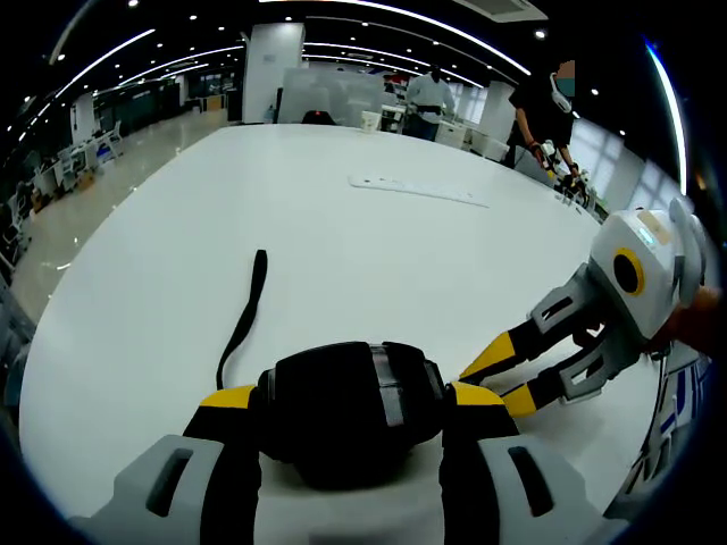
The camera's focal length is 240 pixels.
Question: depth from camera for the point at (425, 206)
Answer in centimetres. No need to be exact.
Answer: Its depth is about 38 cm.

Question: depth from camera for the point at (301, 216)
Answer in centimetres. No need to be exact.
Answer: Its depth is about 30 cm.

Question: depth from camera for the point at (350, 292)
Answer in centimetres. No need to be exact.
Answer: Its depth is about 22 cm.

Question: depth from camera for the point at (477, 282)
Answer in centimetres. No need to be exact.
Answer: Its depth is about 26 cm.

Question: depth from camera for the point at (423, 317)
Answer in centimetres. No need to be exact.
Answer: Its depth is about 21 cm.

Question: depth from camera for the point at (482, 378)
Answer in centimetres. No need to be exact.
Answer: Its depth is about 15 cm.

